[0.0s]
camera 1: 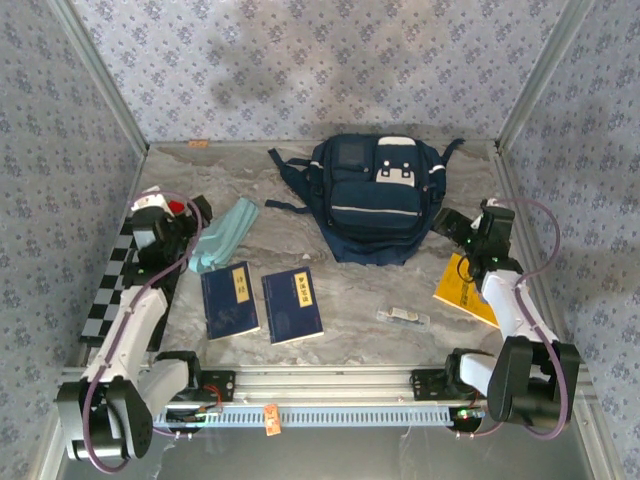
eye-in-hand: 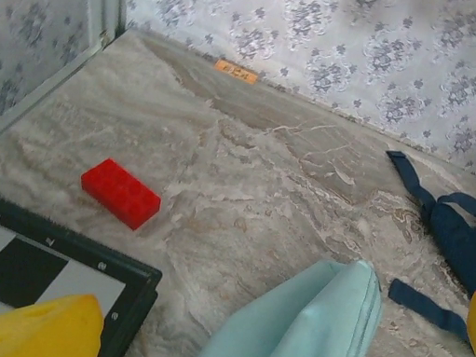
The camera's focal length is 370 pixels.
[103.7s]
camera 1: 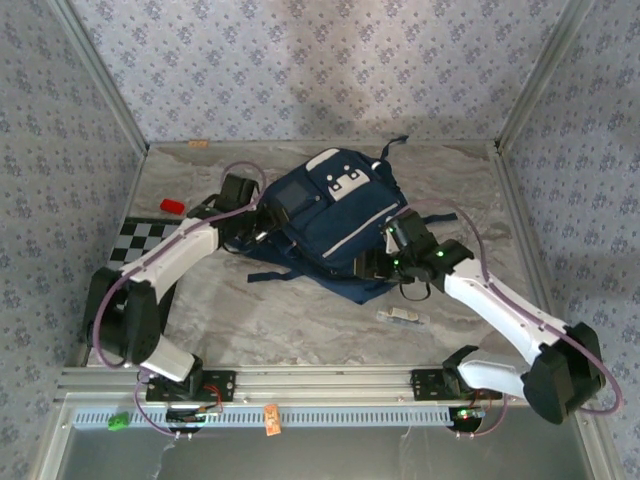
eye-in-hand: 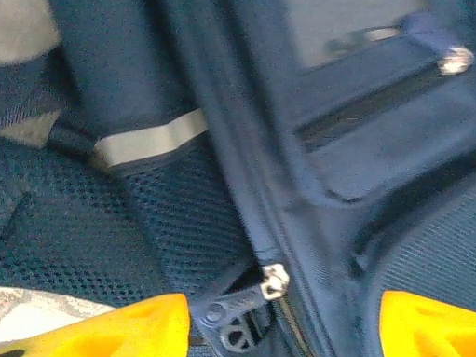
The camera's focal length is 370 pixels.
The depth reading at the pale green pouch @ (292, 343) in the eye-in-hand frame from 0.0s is 9.7 inches.
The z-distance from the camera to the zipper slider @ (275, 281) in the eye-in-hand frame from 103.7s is 6.6 inches.
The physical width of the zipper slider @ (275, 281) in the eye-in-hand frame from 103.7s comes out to 0.5 inches.
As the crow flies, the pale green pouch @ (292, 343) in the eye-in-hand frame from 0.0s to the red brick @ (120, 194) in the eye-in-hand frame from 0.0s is 7.4 inches.
